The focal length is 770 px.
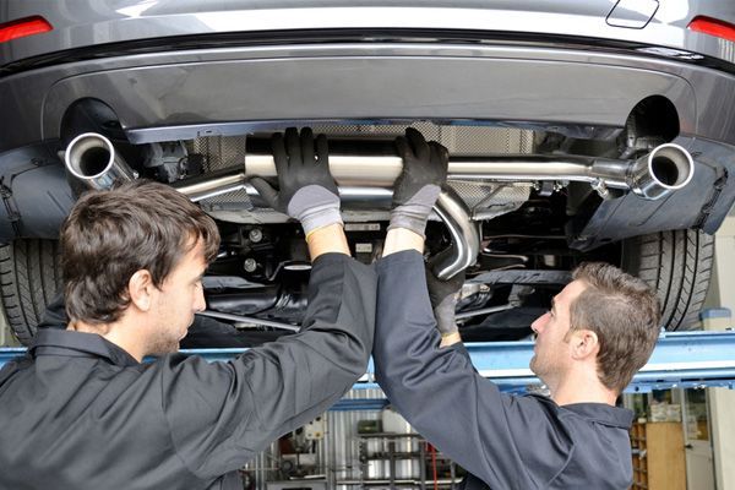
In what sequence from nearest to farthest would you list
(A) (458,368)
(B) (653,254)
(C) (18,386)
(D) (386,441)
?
(C) (18,386) < (A) (458,368) < (B) (653,254) < (D) (386,441)

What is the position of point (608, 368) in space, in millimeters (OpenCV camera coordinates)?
(443, 226, 1414)

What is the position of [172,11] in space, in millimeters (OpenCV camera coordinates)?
(-317, -378, 1246)

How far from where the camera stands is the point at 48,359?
1.09m

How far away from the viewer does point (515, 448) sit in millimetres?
1268

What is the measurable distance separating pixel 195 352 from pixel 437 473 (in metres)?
6.04

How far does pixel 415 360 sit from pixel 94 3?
794 millimetres

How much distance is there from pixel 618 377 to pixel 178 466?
32.2 inches

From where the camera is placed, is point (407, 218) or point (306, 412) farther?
point (407, 218)

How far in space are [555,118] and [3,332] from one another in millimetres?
6317

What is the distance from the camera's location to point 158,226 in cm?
114

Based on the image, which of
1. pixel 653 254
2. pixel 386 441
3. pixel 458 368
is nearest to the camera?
pixel 458 368

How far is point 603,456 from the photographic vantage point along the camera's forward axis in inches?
51.6

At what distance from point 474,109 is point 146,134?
563mm

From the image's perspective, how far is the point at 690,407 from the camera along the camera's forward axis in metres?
6.89

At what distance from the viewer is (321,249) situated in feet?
4.38

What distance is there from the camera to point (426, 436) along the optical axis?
4.44ft

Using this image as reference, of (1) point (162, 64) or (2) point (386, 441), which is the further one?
(2) point (386, 441)

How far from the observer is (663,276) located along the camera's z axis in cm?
212

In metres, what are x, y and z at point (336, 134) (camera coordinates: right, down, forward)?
(-0.06, -0.21, 1.48)

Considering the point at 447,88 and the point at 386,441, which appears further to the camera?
the point at 386,441

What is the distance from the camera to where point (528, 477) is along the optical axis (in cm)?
127

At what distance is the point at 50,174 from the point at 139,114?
333mm
